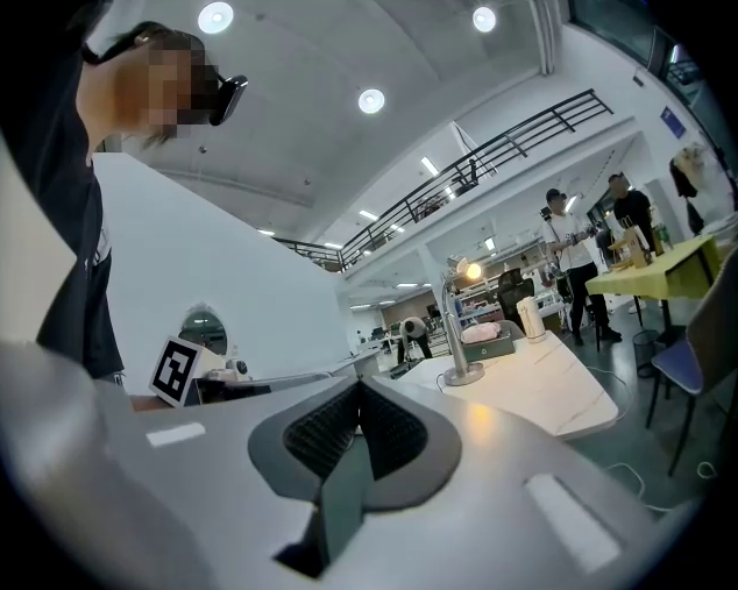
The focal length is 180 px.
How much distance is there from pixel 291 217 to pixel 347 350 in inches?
223.38

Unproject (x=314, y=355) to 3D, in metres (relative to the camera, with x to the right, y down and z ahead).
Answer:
(-0.645, 0.729, 2.006)

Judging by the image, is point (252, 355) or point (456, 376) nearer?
point (456, 376)

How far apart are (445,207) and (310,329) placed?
3.069m

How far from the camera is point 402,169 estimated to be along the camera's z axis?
15.696 feet

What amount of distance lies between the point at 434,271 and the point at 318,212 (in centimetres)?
456.1

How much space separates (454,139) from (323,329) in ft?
19.845

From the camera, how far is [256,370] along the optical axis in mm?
1473

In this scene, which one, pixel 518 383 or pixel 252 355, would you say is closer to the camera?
pixel 518 383

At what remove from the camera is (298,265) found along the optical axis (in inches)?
89.44

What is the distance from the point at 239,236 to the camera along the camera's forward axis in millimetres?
1737

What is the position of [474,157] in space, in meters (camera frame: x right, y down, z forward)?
(2.306, -2.957, 2.899)

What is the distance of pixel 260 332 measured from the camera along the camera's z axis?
163.3cm

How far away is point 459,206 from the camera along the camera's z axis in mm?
2762

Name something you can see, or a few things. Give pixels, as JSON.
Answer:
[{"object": "table", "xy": [544, 393]}]

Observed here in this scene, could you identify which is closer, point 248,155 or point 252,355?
point 252,355

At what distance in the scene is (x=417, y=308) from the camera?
26.395ft

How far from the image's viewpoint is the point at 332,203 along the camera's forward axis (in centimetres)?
521.8
